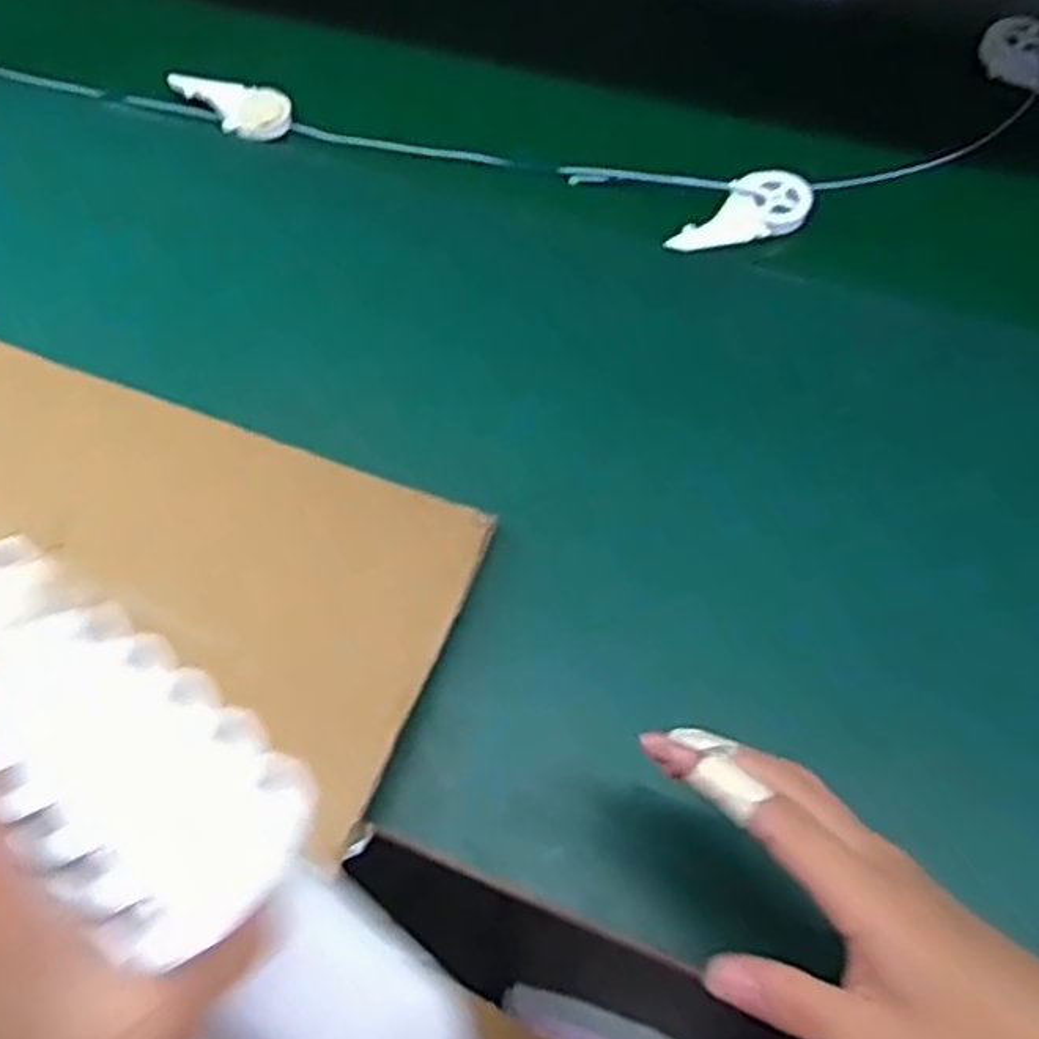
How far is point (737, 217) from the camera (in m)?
0.594
